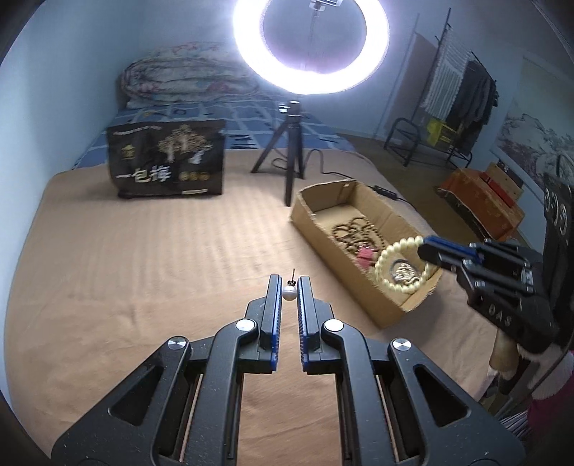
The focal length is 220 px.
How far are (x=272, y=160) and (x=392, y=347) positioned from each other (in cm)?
53.6

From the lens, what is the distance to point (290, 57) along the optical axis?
28.7 centimetres

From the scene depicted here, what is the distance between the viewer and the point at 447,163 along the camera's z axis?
2346 mm

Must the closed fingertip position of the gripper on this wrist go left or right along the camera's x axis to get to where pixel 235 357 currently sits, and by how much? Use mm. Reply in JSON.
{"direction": "left", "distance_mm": 17}

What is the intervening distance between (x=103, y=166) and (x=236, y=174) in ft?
1.181

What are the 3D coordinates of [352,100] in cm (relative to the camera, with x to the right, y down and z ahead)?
(56.9, -111.7, 167.8)

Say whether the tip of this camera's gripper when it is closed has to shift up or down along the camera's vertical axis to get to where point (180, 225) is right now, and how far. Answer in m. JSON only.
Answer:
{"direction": "up", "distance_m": 0.037}

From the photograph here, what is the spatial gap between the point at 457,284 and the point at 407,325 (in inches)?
8.20

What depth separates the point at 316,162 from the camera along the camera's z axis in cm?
60.3

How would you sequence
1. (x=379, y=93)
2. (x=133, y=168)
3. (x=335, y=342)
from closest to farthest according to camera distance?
1. (x=335, y=342)
2. (x=133, y=168)
3. (x=379, y=93)

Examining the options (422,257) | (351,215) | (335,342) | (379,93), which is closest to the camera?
(335,342)

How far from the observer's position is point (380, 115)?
6.121 feet

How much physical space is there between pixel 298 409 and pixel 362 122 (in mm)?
2195

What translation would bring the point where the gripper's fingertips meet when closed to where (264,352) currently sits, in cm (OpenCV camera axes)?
(-0.8, 1.0, -6.2)

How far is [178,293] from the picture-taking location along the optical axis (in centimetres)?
25.6

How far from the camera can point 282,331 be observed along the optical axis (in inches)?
10.03

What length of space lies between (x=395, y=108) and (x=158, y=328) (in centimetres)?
244.2

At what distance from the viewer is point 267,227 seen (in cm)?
37.9

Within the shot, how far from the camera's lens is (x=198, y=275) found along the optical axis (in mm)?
284

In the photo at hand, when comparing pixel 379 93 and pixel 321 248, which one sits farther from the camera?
pixel 379 93

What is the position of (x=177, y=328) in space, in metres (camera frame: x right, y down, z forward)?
(-0.134, 0.124, 0.223)

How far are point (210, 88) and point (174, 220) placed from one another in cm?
86.4

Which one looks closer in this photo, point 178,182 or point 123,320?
point 123,320

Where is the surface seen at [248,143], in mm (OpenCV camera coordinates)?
(-119, -253, 633)

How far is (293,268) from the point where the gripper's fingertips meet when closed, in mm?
200

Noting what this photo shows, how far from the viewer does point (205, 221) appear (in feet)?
1.174

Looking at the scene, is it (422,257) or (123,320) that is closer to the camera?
(422,257)
